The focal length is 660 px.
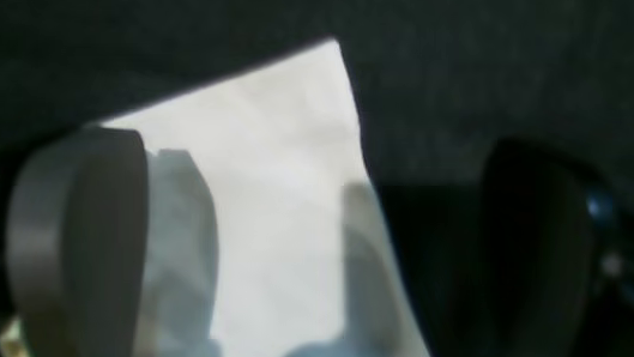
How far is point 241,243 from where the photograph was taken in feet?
0.462

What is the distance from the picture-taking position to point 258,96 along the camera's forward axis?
5.42 inches

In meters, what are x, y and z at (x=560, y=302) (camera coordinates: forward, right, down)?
(0.078, 0.029, 0.015)

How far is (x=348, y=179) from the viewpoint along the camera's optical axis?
13.5cm

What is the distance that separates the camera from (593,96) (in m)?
0.125

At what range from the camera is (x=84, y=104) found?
146 mm

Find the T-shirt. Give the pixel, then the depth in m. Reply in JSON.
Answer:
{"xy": [258, 161], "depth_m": 0.139}

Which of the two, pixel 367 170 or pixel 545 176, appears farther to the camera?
pixel 367 170

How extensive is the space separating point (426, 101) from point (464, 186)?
18mm

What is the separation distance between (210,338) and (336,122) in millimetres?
55

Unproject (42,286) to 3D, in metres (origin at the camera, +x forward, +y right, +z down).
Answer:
(0.073, -0.031, 0.012)

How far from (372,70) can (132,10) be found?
0.173 ft

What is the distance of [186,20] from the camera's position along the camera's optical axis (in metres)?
0.140

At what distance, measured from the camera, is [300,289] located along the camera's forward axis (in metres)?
0.139

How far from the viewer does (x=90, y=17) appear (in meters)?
0.144

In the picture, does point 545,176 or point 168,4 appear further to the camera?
point 168,4
